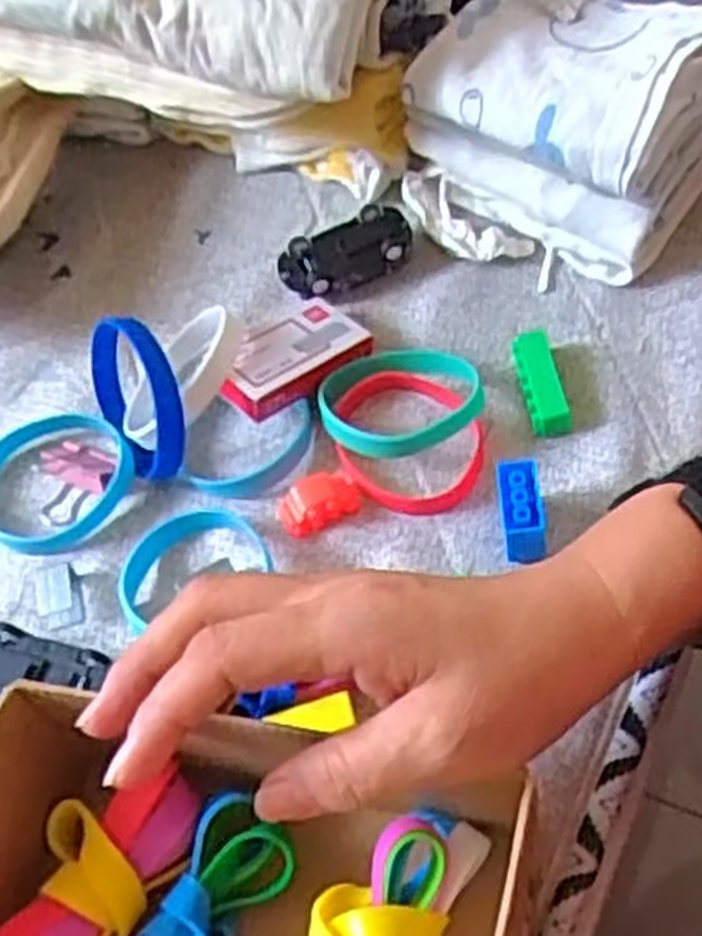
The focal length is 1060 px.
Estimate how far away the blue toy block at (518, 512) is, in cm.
43.2
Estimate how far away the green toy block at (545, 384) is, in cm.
47.4
